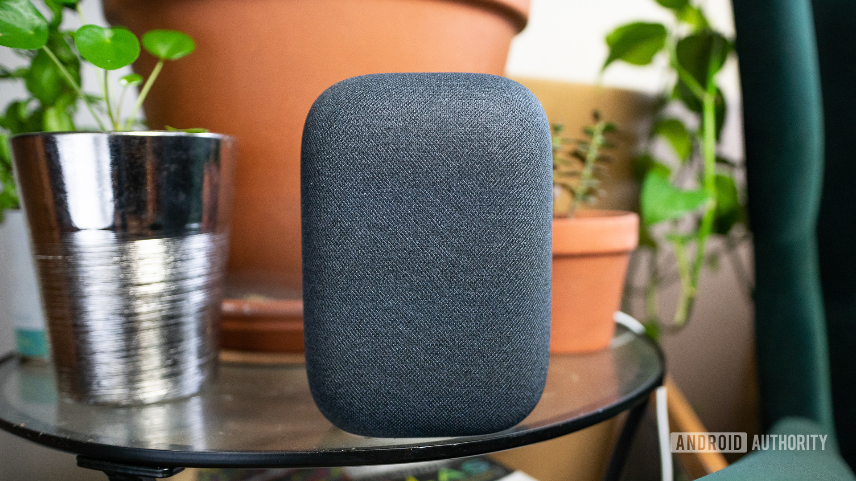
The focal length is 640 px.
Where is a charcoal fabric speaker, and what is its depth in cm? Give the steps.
Location: (426, 253)
Endpoints: (426, 74), (426, 436)
Size in pixels = 436 − 74 = 362 px
Physical size ≈ 15.6 cm
Distance from the camera = focal length × physical size / size in pixels = 640 × 15.6 / 362 = 27.6 cm
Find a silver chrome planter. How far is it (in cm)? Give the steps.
Location: (129, 258)
Endpoints: (117, 134), (142, 401)
Size in pixels = √((142 − 117)² + (401 − 134)²) = 268 px
Physical size ≈ 13.1 cm
Distance from the camera = focal length × physical size / size in pixels = 640 × 13.1 / 268 = 31.3 cm
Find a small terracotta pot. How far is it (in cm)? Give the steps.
Location: (589, 276)
Endpoints: (574, 352), (602, 211)
Size in pixels = √((602 − 574)² + (352 − 211)²) = 144 px
Physical size ≈ 9.4 cm
Distance from the camera = focal length × physical size / size in pixels = 640 × 9.4 / 144 = 41.8 cm
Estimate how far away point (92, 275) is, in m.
0.308
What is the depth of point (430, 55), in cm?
37.8
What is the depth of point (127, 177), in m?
0.301
